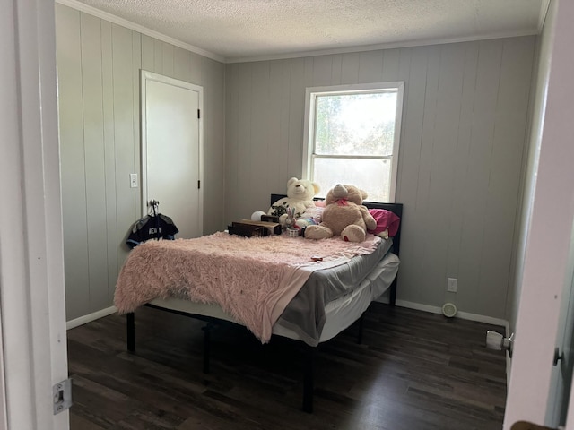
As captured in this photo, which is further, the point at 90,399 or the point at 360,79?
the point at 360,79

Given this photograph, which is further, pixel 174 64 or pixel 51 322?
pixel 174 64

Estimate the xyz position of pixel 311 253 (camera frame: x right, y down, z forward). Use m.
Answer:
(0.17, 0.26, 2.85)

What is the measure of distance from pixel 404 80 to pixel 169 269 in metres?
2.65

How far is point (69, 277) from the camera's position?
322 cm

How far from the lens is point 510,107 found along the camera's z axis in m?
3.41

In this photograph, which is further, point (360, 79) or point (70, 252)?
point (360, 79)

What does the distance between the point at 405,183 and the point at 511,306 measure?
1.37m

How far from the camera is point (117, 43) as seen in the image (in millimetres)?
3406

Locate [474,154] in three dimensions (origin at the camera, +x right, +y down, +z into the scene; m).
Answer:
(1.63, -0.53, 3.56)

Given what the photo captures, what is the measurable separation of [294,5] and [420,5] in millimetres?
883

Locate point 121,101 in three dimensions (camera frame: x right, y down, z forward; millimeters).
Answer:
(-1406, -964, 3488)

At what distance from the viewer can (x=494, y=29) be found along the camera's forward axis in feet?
10.7

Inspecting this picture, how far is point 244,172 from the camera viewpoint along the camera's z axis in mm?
4664

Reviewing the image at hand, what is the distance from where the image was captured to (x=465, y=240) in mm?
3668

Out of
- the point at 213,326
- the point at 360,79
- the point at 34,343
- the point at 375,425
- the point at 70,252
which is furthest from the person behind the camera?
the point at 360,79

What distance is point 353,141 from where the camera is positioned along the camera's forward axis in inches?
161

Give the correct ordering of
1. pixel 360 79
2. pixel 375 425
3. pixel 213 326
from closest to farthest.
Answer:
pixel 375 425 < pixel 213 326 < pixel 360 79

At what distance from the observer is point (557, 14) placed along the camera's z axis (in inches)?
19.7

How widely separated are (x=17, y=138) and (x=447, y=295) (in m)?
3.76

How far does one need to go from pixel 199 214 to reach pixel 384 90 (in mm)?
2276

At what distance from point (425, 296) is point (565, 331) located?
11.0ft

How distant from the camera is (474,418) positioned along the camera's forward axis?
2221mm
